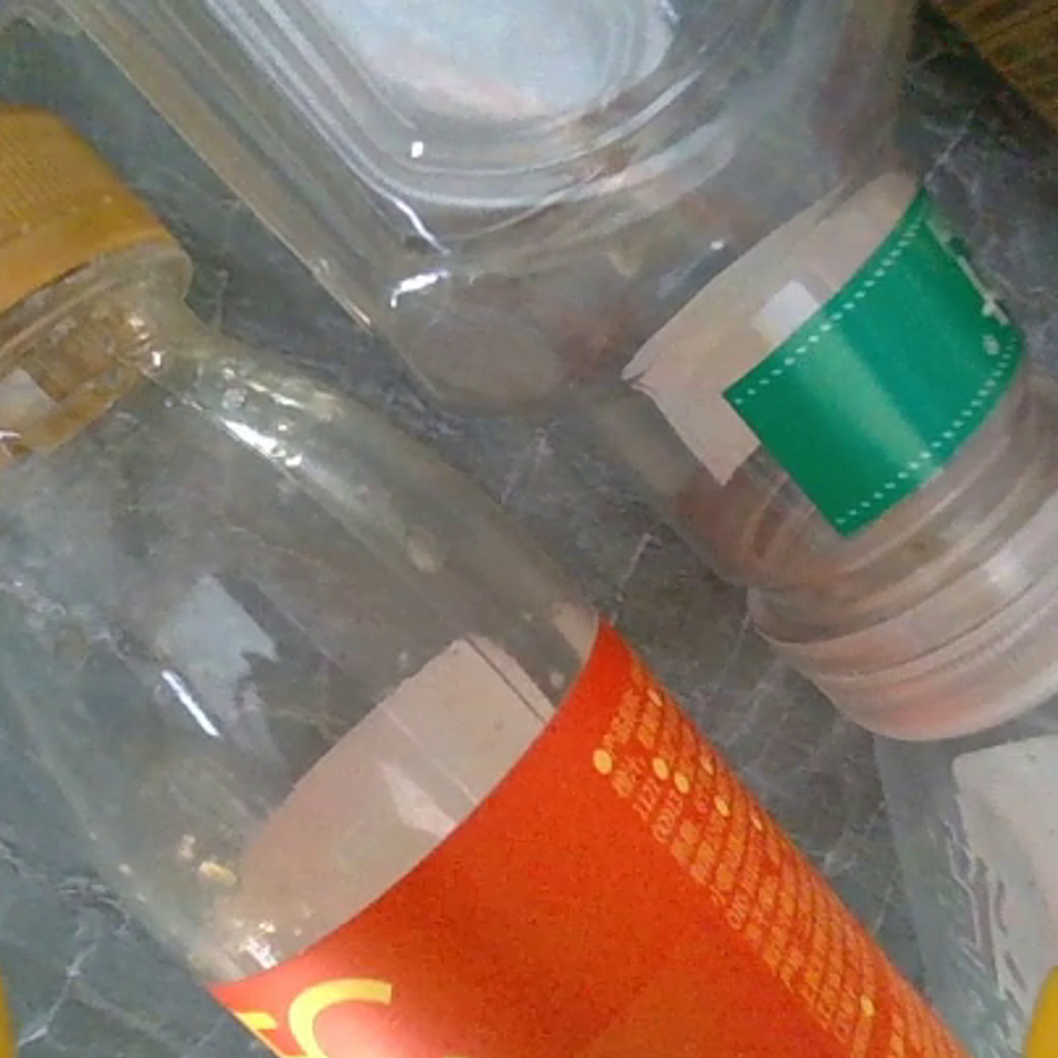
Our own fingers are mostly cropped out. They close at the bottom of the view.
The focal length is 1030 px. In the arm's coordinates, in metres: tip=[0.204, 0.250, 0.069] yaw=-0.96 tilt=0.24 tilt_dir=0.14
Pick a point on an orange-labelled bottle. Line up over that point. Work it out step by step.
Orange-labelled bottle: at (639, 998)
Going straight down, the gripper lands at: (521, 1007)
Gap right in the image ≈ 0.011 m
Gap up in the image ≈ 0.001 m
Image right, in the arm's axes = (cos(yaw), sin(yaw)) = (cos(-0.96), sin(-0.96)) = (0.574, -0.819)
Image up, in the arm's axes = (-sin(yaw), cos(yaw)) = (0.819, 0.574)
Move = gap right × image right + gap up × image up = 0.011 × (0.574, -0.819) + 0.001 × (0.819, 0.574) = (0.007, -0.008) m
Goal = tip + move = (0.204, 0.250) + (0.007, -0.008) = (0.211, 0.242) m
Distance to move = √(0.007² + (-0.008)²) = 0.011 m
Lined up before moving (within 0.02 m)? 0.011 < 0.02, so yes
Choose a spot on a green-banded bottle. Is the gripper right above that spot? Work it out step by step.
Green-banded bottle: at (875, 366)
Going straight down, the gripper lands at: (521, 1007)
Gap right in the image ≈ 0.035 m
Gap up in the image ≈ 0.057 m
Image right, in the arm's axes = (cos(yaw), sin(yaw)) = (cos(-0.96), sin(-0.96)) = (0.574, -0.819)
Image up, in the arm's axes = (-sin(yaw), cos(yaw)) = (0.819, 0.574)
Move = gap right × image right + gap up × image up = 0.035 × (0.574, -0.819) + 0.057 × (0.819, 0.574) = (0.067, 0.004) m
Goal = tip + move = (0.204, 0.250) + (0.067, 0.004) = (0.271, 0.254) m
Distance to move = √(0.067² + 0.004²) = 0.067 m
Lined up (within 0.02 m)? 0.067 ≥ 0.02, so no
